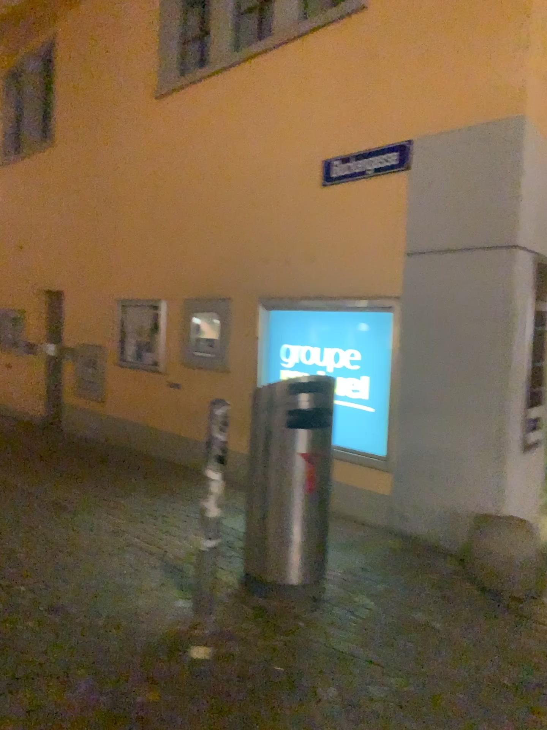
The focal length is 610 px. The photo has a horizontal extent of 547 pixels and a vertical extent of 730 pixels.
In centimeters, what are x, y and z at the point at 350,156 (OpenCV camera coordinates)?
(61, -157, 477)

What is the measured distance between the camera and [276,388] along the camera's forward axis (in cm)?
341

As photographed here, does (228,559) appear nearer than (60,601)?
No

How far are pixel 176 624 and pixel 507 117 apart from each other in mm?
3587

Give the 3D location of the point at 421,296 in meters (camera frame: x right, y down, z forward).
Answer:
(1.06, -0.43, 4.34)

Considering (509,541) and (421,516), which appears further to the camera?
(421,516)

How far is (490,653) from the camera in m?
2.98

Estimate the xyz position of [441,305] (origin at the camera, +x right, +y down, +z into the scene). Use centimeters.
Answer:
(117, -36, 422)

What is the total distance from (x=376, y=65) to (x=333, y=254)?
1.43 meters

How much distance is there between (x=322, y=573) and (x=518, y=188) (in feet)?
8.80

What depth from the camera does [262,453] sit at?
3.50m

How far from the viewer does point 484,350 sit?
13.1 ft

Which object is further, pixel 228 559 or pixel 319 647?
pixel 228 559

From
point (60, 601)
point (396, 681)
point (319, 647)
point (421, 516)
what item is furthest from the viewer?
point (421, 516)

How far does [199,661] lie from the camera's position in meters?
2.77

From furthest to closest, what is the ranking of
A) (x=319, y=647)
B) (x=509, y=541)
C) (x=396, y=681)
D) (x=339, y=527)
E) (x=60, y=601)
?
(x=339, y=527), (x=509, y=541), (x=60, y=601), (x=319, y=647), (x=396, y=681)

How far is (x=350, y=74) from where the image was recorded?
477 centimetres

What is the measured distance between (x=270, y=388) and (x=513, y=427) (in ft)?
5.37

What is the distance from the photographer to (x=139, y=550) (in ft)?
13.5

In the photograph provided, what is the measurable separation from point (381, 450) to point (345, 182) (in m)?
2.13

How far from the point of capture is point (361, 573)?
12.5 feet

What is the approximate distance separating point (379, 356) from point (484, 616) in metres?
2.02

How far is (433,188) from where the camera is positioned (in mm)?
4254
